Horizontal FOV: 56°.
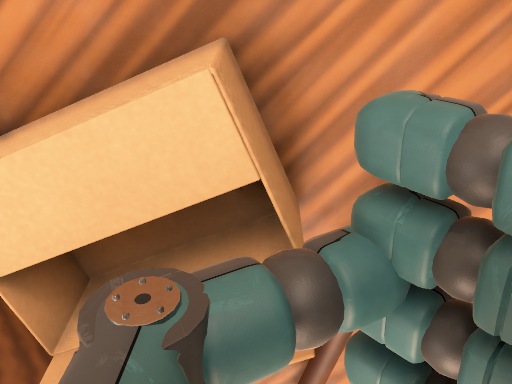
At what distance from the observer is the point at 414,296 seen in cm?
14.2

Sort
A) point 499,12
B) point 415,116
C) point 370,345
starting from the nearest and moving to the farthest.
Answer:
point 415,116
point 370,345
point 499,12

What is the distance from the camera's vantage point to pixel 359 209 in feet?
0.462

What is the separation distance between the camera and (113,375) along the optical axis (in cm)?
9.6

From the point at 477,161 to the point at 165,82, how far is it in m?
0.225

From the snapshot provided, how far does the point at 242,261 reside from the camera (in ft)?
0.435

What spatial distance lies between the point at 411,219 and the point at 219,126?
184 millimetres

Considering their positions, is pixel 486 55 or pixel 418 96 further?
pixel 486 55

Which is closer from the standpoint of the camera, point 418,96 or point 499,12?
point 418,96

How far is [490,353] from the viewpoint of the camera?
12.2cm

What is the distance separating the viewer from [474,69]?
37.7 centimetres

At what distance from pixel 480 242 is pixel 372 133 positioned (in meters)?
0.038

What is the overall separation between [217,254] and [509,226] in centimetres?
32.6

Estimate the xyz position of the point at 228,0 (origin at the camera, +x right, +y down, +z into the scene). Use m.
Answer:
(-0.020, -0.141, 0.357)

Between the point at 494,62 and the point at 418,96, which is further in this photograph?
the point at 494,62

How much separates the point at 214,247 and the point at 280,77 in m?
0.157

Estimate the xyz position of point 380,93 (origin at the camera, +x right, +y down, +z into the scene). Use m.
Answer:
(0.100, -0.079, 0.387)

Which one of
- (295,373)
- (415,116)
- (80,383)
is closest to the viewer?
(80,383)

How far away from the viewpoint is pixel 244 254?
39.7cm

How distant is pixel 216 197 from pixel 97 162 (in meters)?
0.140

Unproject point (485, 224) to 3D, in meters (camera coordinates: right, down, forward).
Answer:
(0.058, 0.008, 0.123)

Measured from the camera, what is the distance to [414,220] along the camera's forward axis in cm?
12.9

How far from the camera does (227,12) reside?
14.19 inches
